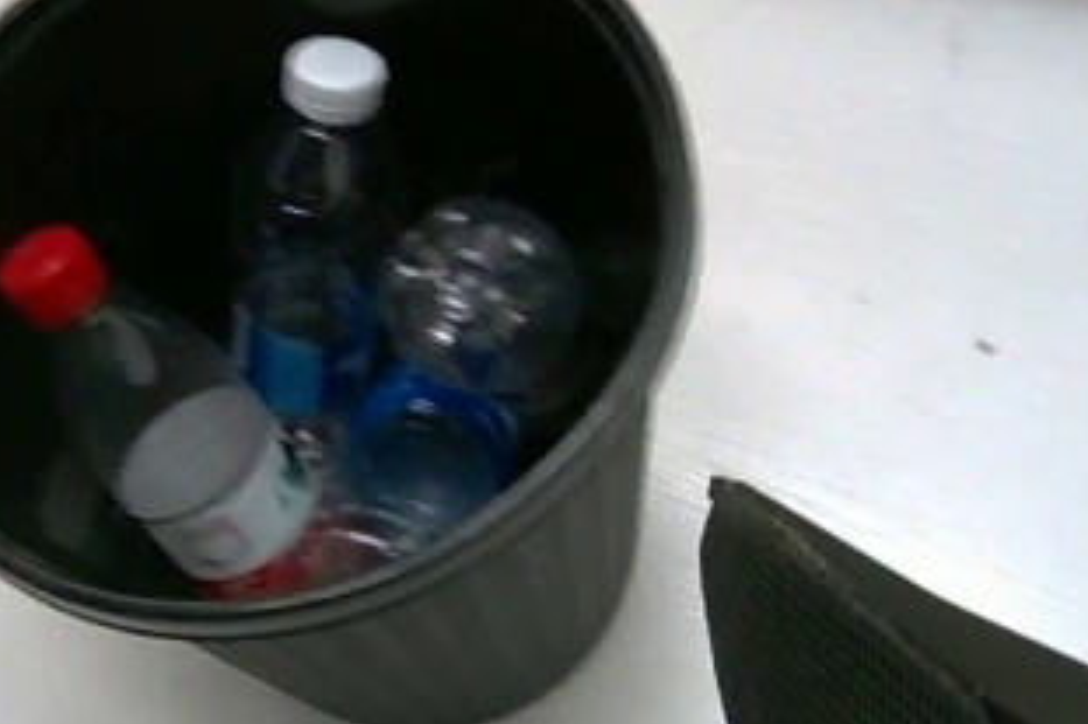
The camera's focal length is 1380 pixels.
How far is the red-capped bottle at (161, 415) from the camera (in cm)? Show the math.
True span: about 6.0 cm
Opposite edges: (95, 467), (228, 364)
Apparent span = sqrt((228 - 95)^2 + (467 - 364)^2) = 168 px
Distance = focal length * true span / apparent span = 1380 * 6.0 / 168 = 49.3 cm
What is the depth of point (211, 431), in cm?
49.3
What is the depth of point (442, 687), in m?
0.475
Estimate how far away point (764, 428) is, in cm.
59.5
